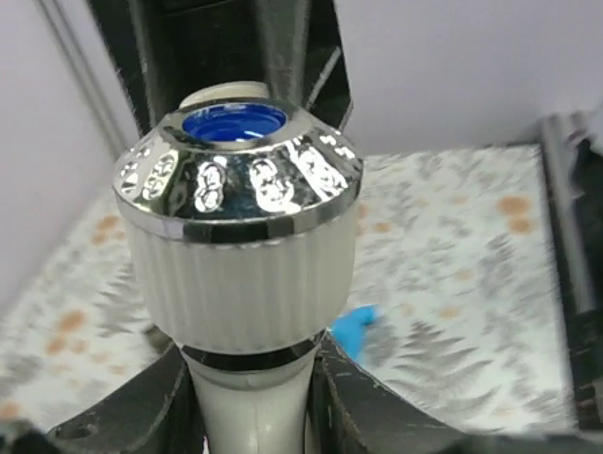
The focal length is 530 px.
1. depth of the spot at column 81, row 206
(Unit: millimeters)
around 903 mm
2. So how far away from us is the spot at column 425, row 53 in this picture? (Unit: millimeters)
around 788 mm
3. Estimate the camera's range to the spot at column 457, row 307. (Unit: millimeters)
around 576 mm
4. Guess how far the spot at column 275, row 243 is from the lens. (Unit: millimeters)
around 76 mm
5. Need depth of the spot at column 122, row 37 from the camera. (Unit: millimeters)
around 174 mm
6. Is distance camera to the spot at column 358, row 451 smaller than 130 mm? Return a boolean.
true
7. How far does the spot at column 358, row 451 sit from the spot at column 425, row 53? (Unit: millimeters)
around 782 mm
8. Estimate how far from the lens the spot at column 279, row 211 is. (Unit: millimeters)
around 75 mm
